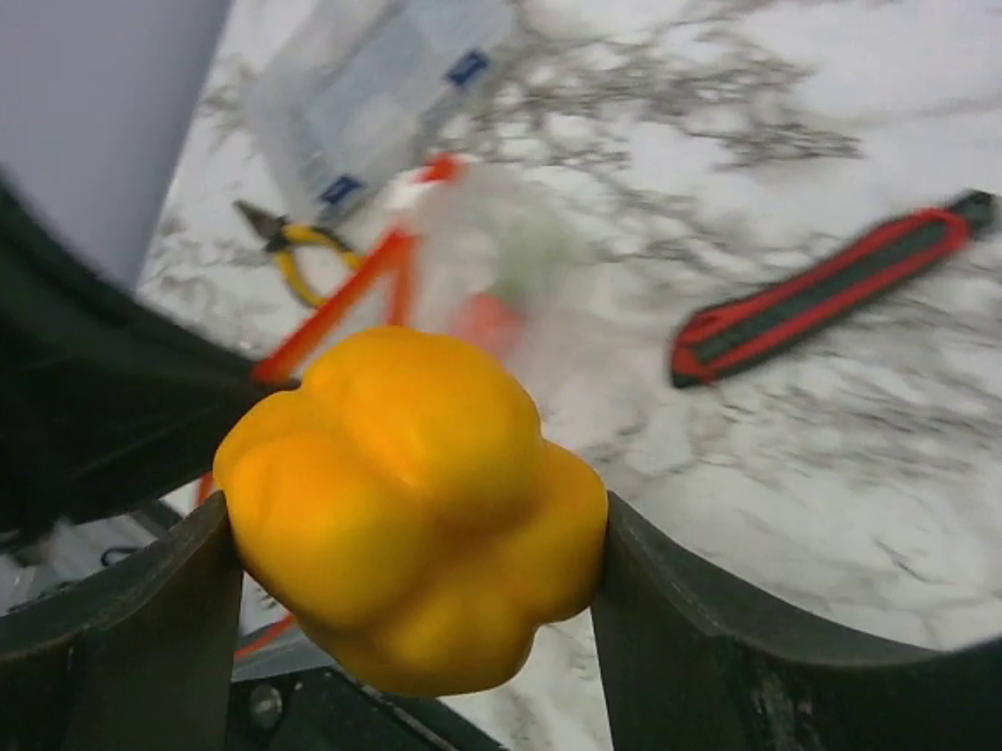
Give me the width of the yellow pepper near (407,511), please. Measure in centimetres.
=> 5.7 cm
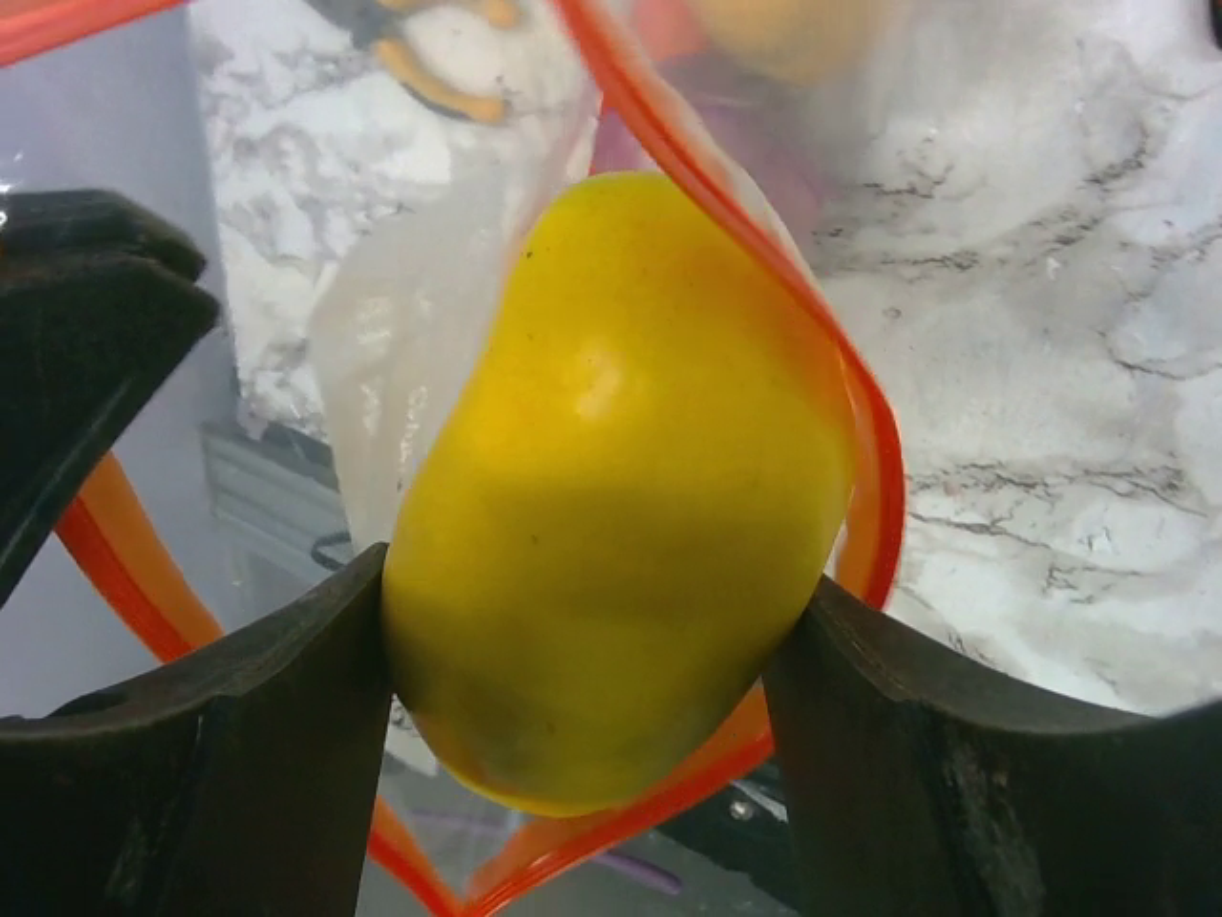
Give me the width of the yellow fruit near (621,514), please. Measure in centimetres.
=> 5.6 cm
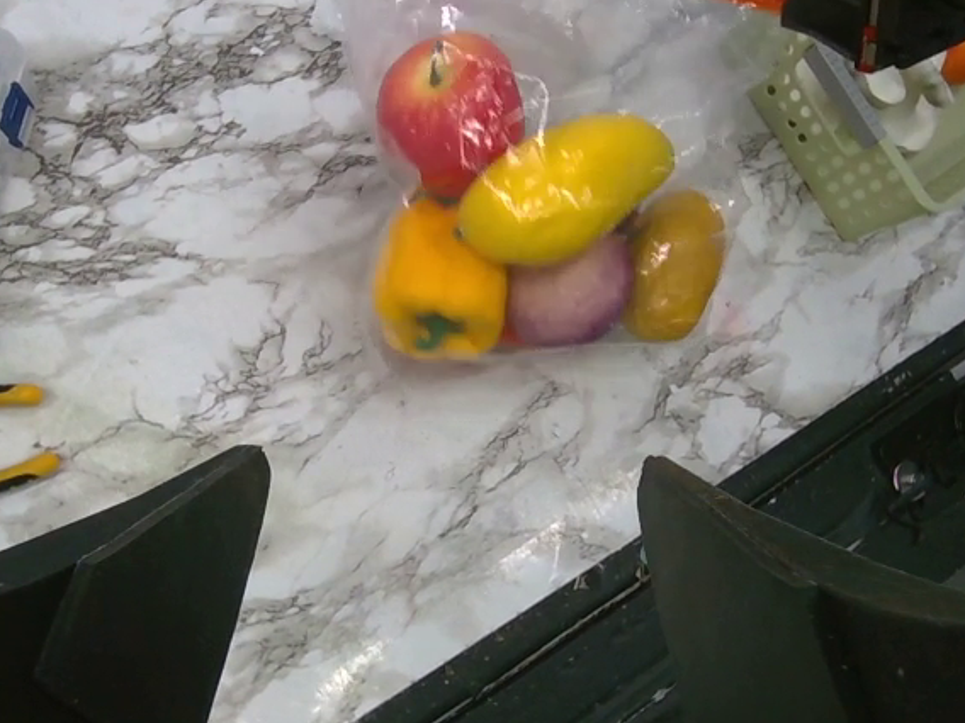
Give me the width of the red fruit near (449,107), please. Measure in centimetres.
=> 7.3 cm
